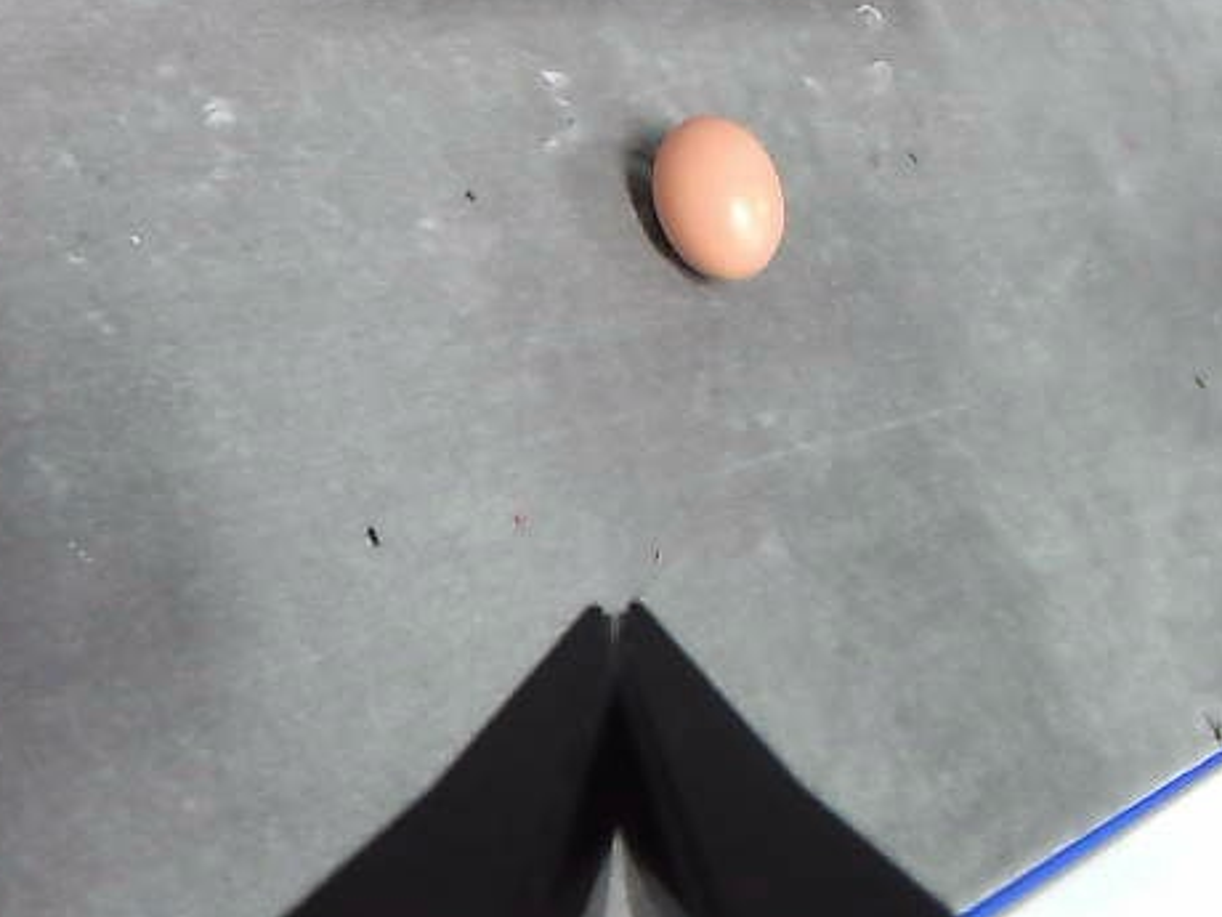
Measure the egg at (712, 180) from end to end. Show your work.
True size ≈ 5.9 cm
Edge pixels: (691, 117), (745, 278)
Size in the image = √((745 − 691)² + (278 − 117)²) = 170 px
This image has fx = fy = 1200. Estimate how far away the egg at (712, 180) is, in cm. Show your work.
Distance from the camera = focal length × true size ÷ size in the image = 1200 × 5.9 ÷ 170 = 41.6 cm
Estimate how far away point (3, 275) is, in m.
0.308
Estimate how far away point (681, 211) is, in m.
0.405
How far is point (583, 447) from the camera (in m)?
0.369
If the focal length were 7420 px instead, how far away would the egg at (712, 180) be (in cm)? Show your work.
Distance from the camera = focal length × true size ÷ size in the image = 7420 × 5.9 ÷ 170 = 257.5 cm
